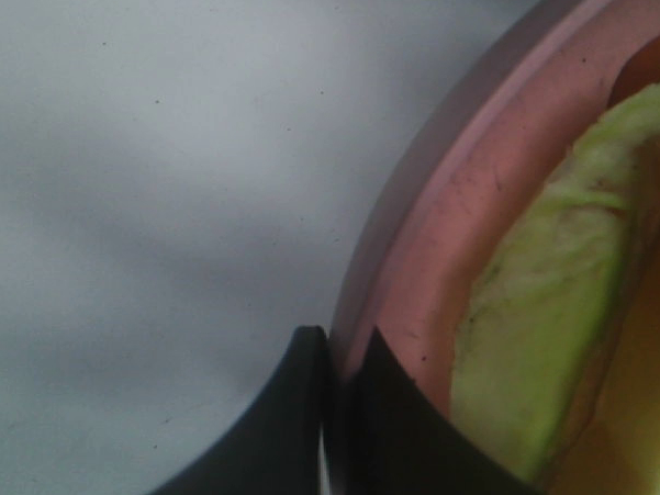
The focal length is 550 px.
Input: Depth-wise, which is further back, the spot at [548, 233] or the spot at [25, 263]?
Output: spot at [25, 263]
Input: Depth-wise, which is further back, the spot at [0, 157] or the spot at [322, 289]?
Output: spot at [322, 289]
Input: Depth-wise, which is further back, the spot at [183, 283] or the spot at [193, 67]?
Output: spot at [183, 283]
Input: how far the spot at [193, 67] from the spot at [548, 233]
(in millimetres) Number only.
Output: 149
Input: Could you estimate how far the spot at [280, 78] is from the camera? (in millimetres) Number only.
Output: 222
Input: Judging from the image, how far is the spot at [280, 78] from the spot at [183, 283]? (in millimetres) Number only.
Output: 98
